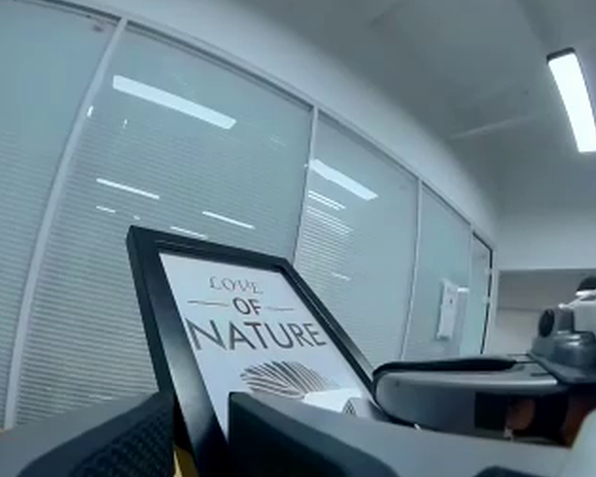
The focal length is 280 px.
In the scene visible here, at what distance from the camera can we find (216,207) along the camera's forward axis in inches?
47.79

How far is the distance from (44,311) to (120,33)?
1274mm

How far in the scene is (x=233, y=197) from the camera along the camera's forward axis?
127.2cm

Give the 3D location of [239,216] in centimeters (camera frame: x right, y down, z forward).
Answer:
(-26.1, -10.1, 128.2)

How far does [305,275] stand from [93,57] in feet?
4.736

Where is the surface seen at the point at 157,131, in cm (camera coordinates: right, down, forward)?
(-56.7, -47.0, 107.2)

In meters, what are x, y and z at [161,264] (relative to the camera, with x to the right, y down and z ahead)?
(-0.071, 0.013, 0.138)

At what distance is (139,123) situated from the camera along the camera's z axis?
1.021m

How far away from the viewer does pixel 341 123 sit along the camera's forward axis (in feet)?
5.935

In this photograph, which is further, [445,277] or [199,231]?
[445,277]

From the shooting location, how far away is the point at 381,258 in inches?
75.43

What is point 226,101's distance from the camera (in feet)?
4.280

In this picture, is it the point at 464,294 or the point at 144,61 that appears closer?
the point at 144,61

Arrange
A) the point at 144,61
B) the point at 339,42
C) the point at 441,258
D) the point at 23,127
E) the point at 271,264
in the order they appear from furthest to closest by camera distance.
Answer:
the point at 441,258 > the point at 339,42 > the point at 144,61 > the point at 23,127 > the point at 271,264

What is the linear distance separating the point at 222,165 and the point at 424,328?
1.952m

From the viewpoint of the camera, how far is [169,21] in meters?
1.151

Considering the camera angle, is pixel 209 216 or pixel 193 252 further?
pixel 209 216

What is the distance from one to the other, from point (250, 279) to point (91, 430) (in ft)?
0.410

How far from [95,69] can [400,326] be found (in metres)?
2.318

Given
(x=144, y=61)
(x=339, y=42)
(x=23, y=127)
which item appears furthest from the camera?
(x=339, y=42)

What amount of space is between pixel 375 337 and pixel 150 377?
1384 mm

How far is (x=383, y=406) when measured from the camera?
0.529 ft

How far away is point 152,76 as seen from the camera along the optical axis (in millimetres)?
1076
